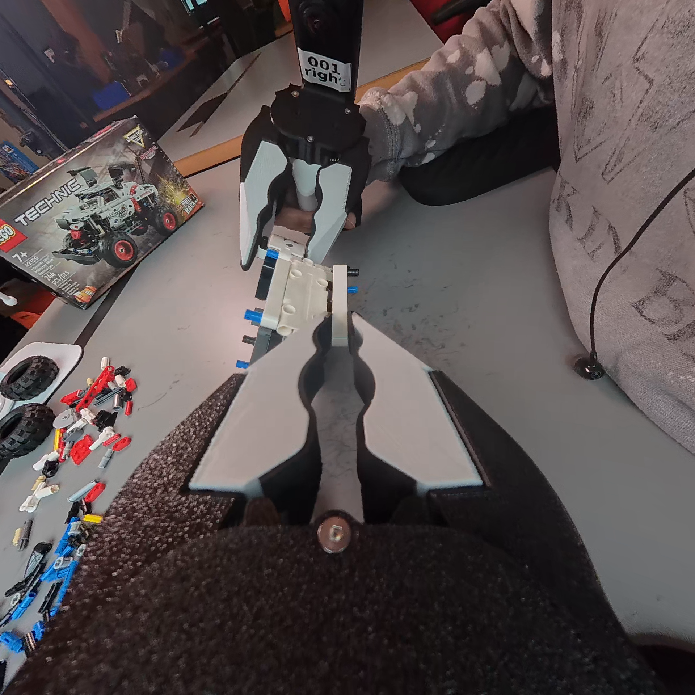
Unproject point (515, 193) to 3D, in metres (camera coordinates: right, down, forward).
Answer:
(0.167, -0.153, 0.289)

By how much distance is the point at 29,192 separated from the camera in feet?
1.21

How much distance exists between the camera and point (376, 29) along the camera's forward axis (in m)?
0.75

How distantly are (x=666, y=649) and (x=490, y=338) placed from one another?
0.16 m

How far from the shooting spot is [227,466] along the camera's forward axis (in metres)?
0.07

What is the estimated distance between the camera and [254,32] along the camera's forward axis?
112.36 inches

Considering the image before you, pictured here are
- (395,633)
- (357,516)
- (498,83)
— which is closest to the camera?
(395,633)

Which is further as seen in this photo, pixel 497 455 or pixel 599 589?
pixel 497 455

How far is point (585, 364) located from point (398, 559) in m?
0.19

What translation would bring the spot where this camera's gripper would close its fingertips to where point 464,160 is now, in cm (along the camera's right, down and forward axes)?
(12.6, -18.8, 16.3)

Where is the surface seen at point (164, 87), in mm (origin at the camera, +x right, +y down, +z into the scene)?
(-1660, -2362, 2651)

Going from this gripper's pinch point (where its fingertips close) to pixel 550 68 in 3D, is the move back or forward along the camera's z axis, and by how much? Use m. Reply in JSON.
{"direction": "forward", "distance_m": 0.106}

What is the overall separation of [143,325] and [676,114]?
18.46 inches

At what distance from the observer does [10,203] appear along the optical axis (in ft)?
1.18

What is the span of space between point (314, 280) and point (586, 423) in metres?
0.17

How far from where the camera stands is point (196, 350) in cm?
31.0

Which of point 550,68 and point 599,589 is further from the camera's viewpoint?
point 550,68

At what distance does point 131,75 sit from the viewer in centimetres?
235.1

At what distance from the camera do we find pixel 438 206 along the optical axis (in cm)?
31.7

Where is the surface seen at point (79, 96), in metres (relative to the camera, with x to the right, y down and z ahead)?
(-2.011, -1.883, 2.184)

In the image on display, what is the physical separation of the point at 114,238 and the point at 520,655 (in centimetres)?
59.1

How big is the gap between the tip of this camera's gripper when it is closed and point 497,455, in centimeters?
9.9

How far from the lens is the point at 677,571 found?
124 millimetres

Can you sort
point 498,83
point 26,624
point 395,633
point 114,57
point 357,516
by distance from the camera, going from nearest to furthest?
point 395,633
point 357,516
point 26,624
point 498,83
point 114,57

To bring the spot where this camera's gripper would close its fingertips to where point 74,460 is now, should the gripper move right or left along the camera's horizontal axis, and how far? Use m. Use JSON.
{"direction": "left", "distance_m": 0.253}

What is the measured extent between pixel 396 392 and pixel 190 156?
77.8cm

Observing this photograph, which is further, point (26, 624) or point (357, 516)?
point (26, 624)
